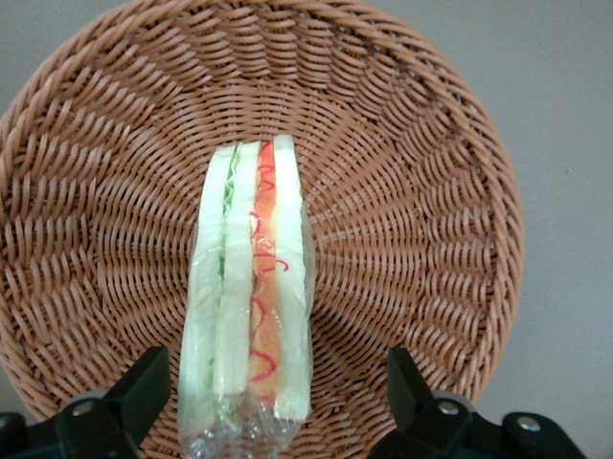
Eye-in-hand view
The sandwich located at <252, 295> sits 3 centimeters from the gripper's fingertips.
